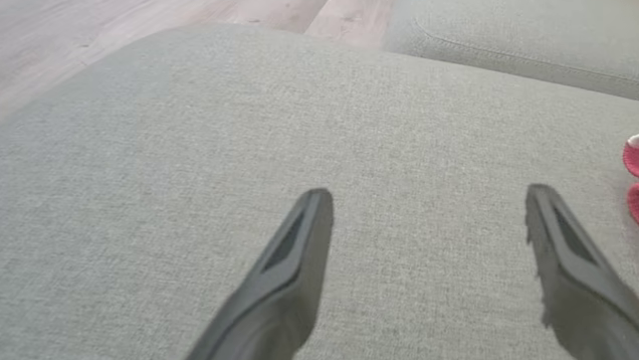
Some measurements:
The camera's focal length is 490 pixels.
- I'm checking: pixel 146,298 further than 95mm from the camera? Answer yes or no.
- Yes
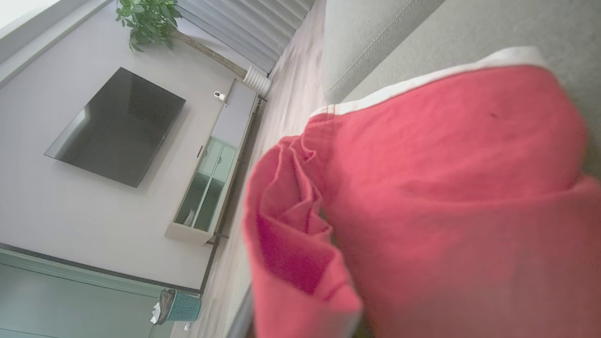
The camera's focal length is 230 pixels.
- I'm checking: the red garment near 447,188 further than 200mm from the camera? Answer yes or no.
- No
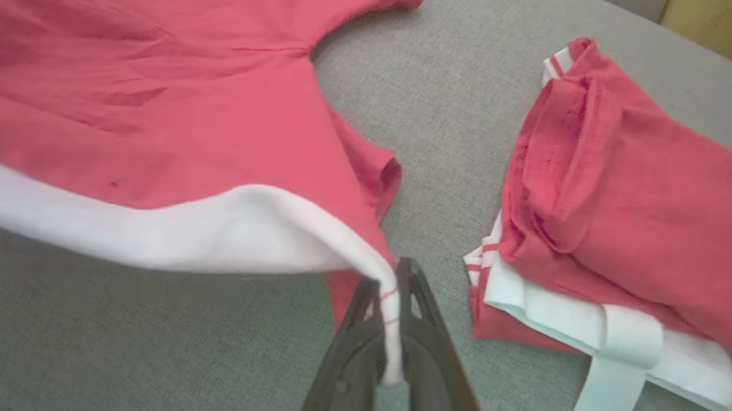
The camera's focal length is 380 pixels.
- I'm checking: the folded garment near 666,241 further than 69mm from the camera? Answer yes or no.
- Yes
